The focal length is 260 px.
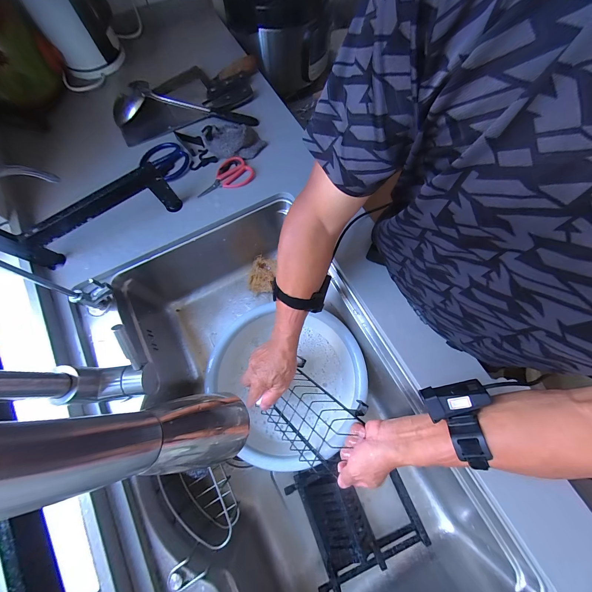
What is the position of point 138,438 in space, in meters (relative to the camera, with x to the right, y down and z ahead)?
(-0.079, 0.071, 0.131)

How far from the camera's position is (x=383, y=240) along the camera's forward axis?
14.64 inches

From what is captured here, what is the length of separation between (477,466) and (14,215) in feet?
2.879

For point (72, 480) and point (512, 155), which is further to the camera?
point (512, 155)

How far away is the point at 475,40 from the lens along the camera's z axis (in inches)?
6.04

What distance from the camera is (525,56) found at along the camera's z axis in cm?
14.2

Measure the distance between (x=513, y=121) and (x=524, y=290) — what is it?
0.129m

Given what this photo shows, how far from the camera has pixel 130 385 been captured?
1.201 ft

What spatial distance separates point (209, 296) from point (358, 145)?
0.557 meters

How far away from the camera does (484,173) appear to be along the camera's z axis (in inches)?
7.17

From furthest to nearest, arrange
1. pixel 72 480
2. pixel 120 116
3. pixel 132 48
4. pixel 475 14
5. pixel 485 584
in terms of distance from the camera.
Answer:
pixel 132 48, pixel 120 116, pixel 485 584, pixel 475 14, pixel 72 480

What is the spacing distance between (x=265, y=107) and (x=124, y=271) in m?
0.503

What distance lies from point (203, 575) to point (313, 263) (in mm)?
458

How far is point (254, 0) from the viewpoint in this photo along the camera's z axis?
2.081 feet

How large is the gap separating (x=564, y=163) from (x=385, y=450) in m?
0.358

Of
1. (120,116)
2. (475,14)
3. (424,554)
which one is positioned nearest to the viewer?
(475,14)

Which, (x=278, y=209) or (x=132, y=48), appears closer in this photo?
(x=278, y=209)

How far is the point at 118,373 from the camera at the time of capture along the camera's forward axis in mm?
374

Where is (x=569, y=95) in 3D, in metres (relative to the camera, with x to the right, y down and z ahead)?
(0.141, -0.103, 0.135)

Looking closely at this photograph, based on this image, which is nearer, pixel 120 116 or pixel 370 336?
pixel 370 336

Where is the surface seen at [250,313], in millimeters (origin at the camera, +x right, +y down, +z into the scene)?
(-97, 38, 565)

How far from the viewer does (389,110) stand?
0.706ft

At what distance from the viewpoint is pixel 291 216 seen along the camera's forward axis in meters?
0.358
